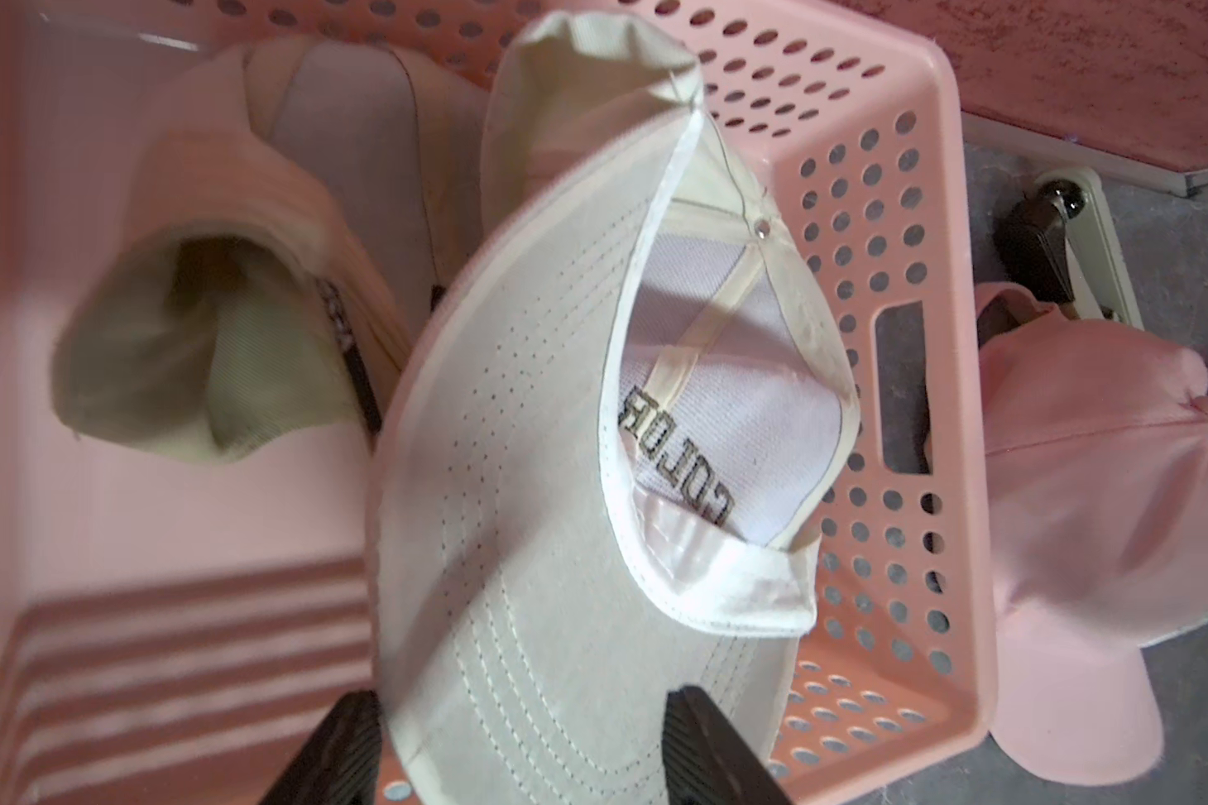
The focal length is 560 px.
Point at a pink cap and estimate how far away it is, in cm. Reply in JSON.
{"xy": [1132, 525], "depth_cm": 26.2}
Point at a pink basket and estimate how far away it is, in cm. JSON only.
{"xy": [23, 725], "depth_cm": 16.2}
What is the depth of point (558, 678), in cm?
11.7
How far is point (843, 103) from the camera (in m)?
0.246
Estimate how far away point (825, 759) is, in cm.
18.3
